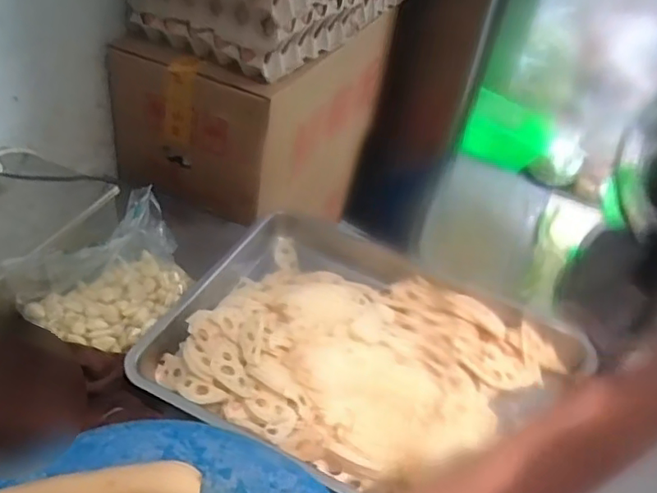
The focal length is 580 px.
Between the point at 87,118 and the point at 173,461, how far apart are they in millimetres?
635

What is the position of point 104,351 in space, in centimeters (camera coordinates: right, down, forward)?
(-27.1, 12.6, 68.0)

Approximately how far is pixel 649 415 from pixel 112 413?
21.34 inches

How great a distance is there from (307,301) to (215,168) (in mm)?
358

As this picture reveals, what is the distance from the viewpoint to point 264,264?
0.909 m

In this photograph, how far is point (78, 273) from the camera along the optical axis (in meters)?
0.714

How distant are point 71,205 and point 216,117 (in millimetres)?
282

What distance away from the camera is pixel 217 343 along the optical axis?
69.4cm

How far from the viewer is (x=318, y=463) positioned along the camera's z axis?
636 millimetres

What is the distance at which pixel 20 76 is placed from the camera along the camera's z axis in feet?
2.592

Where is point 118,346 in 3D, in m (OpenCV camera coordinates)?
(-0.260, 0.123, 0.698)

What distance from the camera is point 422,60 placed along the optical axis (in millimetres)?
1600

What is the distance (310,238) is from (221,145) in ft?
0.707

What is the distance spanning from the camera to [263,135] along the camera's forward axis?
0.908 metres

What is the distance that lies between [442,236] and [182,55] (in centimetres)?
73.3

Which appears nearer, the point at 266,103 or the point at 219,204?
the point at 266,103

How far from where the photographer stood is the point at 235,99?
873mm

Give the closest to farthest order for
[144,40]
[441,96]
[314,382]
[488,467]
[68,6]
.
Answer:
[488,467]
[314,382]
[68,6]
[144,40]
[441,96]

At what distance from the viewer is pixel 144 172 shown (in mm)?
1022

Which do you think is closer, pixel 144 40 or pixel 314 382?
pixel 314 382

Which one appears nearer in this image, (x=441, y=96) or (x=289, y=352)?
(x=289, y=352)

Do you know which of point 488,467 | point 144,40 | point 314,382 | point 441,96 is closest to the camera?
point 488,467

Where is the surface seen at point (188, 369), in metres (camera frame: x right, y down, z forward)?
(-0.167, 0.145, 0.674)
